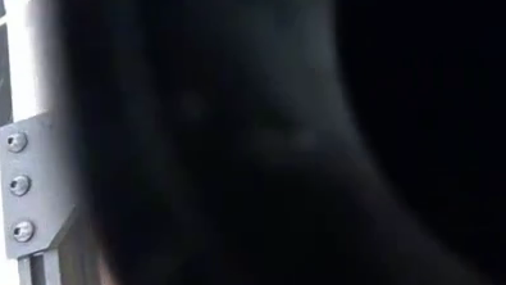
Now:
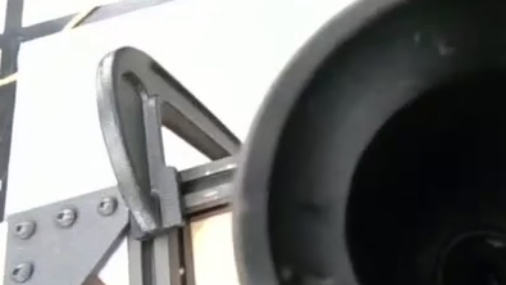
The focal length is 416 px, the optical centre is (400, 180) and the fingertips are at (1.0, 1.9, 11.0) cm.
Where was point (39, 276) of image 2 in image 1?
[36, 193]
